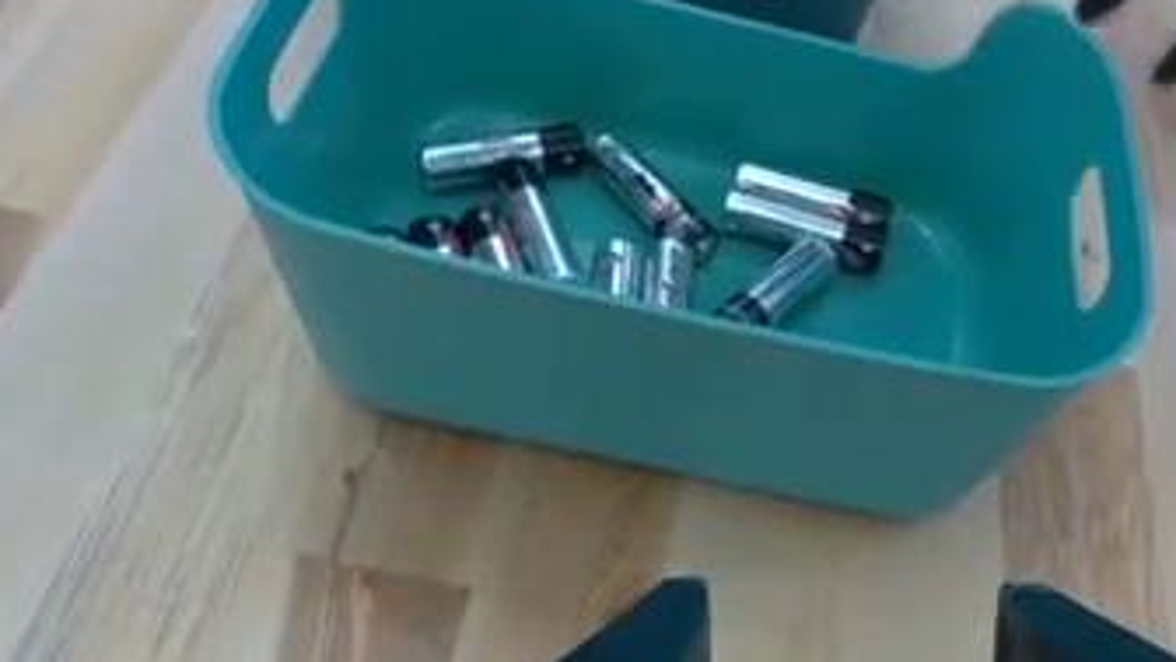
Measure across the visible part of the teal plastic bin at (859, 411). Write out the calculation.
Real size ~ 20.4 cm
Opposite edges: (219, 81), (1145, 318)
Size in the image = sqrt((1145 - 219)**2 + (318 - 81)**2) = 956 px
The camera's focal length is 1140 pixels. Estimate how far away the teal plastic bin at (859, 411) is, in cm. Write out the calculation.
Depth = focal length * real size / size in the image = 1140 * 20.4 / 956 = 24.3 cm
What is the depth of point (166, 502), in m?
0.26
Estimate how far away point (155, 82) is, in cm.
33.7
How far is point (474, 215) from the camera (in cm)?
31.0
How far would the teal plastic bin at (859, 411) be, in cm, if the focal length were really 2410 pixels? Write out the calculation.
Depth = focal length * real size / size in the image = 2410 * 20.4 / 956 = 51.4 cm
